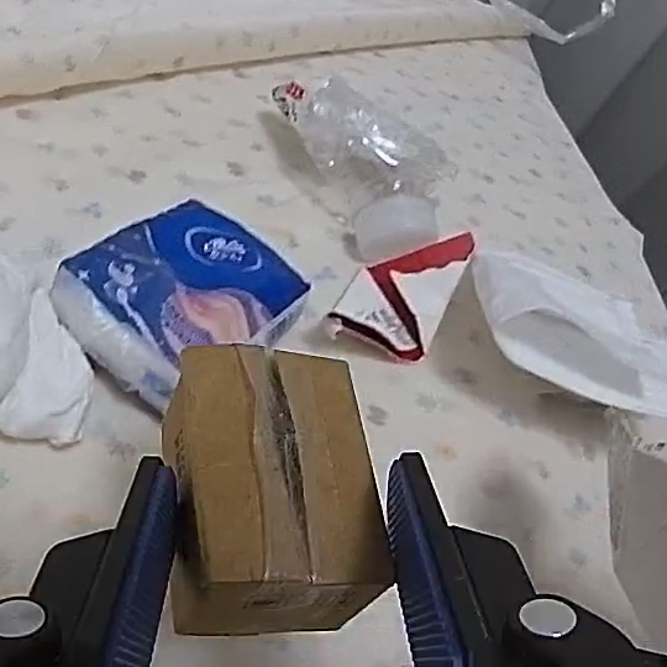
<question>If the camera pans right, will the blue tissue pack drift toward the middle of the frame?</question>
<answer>No</answer>
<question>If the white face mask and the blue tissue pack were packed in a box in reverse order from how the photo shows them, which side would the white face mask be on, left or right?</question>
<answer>Left</answer>
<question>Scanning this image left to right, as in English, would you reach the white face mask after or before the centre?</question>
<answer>After</answer>
